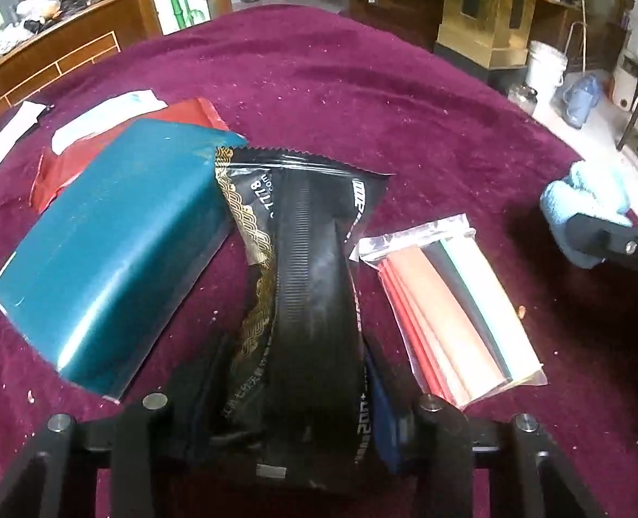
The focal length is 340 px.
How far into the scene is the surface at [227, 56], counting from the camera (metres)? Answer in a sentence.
In camera coordinates, the surface at [227, 56] has a depth of 0.354 metres.
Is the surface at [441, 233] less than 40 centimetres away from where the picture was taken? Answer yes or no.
yes
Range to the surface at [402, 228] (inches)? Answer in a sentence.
Relative to the camera, the surface at [402, 228] sits at a depth of 7.4 inches.
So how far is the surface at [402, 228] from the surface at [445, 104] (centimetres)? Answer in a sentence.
The straight-line distance between the surface at [402, 228] and the surface at [445, 104] is 16.0 centimetres.
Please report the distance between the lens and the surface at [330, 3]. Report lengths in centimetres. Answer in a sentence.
The estimated depth of the surface at [330, 3] from the camera is 284.7 centimetres.
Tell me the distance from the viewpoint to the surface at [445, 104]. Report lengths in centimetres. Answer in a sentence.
Looking through the camera, the surface at [445, 104] is about 26.6 centimetres away.
